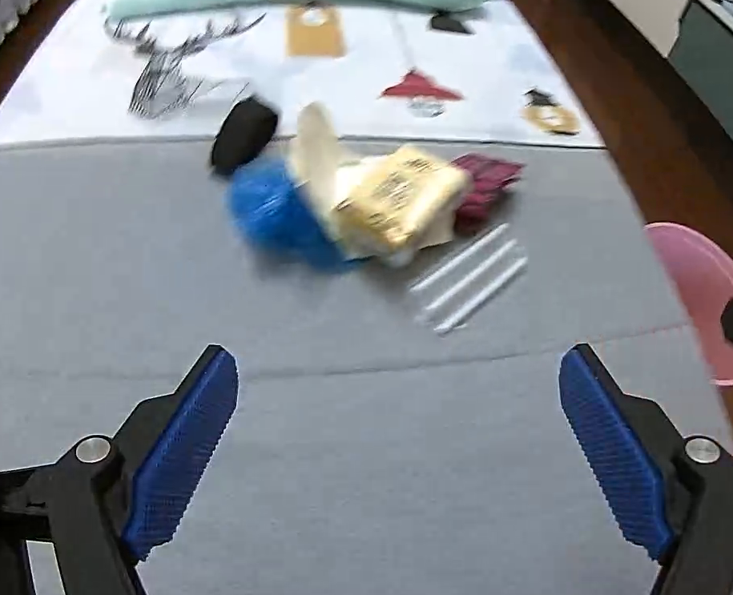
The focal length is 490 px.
For this image, determine the depth of the surface at [219, 452]. (in inches) Leave out the unit. 9.6
Is distance camera to the surface at [651, 71] smaller than 30 inches? True or false? false
Camera distance of the surface at [203, 388], in inches? Leave out the unit. 3.9
What's the camera's distance to the surface at [561, 53], in inches? Leave out the unit. 53.9
Could you estimate how far the surface at [142, 63] is from the camera, in inches? Leave out the unit. 15.8
Guess how far the surface at [50, 58] is from the lens. (in inches) Leave out the unit. 15.4
depth from camera for the surface at [528, 136]
(in inches) Leave out the unit. 16.5
